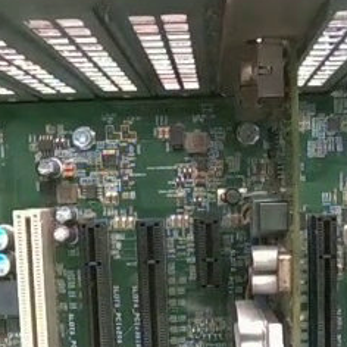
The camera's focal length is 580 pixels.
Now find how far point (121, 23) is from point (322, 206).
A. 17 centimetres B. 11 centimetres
B.
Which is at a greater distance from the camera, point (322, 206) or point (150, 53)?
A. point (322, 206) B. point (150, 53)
A.
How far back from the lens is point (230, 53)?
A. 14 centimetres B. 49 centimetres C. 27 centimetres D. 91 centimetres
A.
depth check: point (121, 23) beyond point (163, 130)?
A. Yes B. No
B.
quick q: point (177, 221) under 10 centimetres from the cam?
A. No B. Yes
A.
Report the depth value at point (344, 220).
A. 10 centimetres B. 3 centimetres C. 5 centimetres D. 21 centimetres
D.
